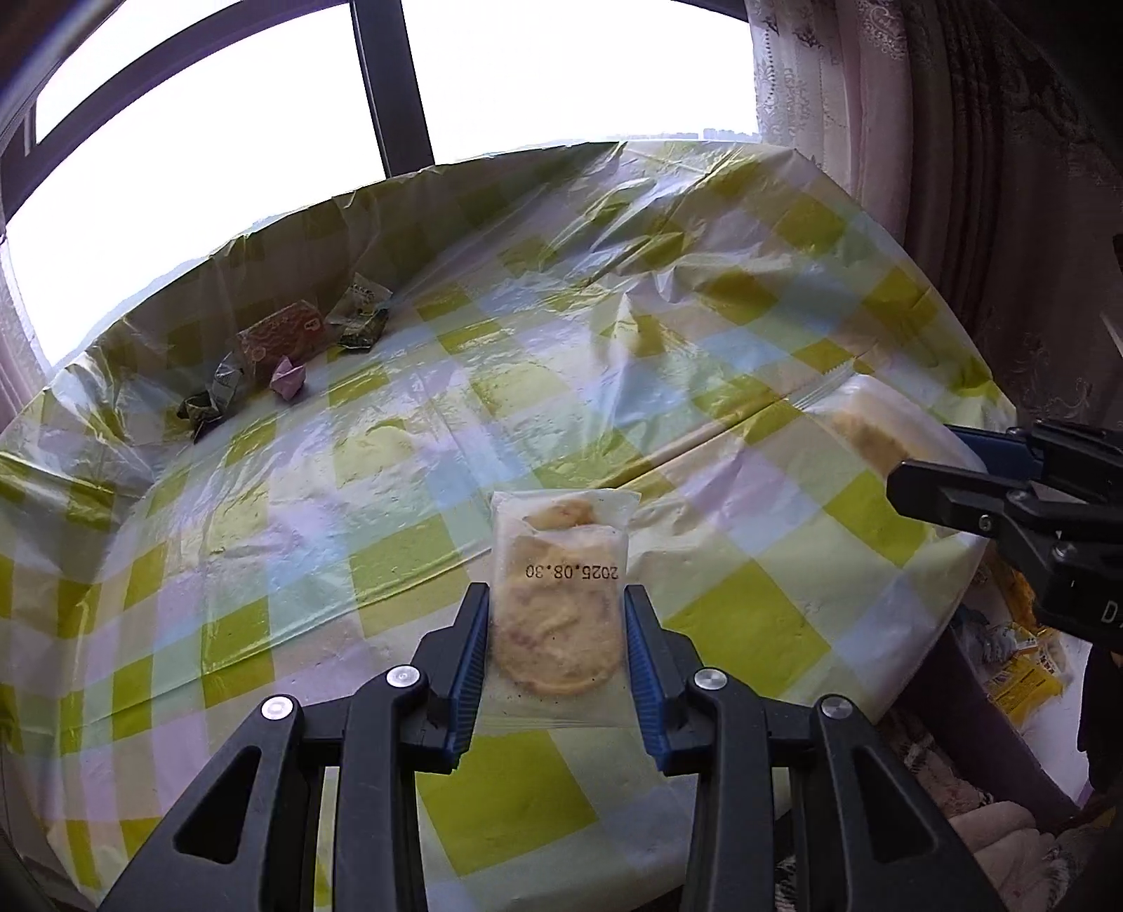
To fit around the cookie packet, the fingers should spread 0.034 m.
